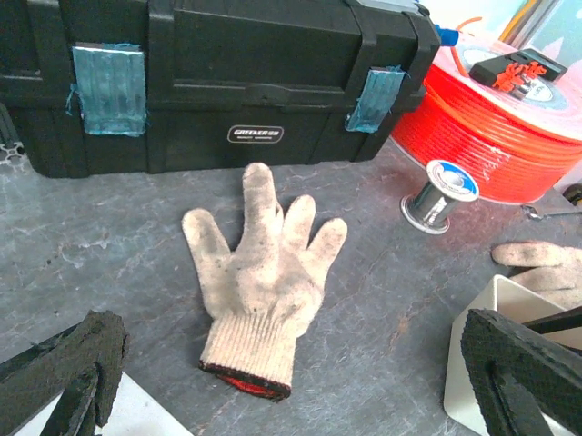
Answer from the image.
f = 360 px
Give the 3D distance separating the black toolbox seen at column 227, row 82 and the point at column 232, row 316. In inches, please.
8.0 inches
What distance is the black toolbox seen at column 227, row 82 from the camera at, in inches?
12.5 inches
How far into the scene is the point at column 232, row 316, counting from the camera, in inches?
10.5 inches
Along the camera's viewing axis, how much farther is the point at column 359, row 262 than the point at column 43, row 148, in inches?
2.7 inches
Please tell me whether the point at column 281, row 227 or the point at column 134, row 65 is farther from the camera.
the point at column 281, row 227
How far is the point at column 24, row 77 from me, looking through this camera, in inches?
9.8 inches
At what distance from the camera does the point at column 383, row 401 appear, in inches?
10.9 inches
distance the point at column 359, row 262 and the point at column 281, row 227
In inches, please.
3.5 inches
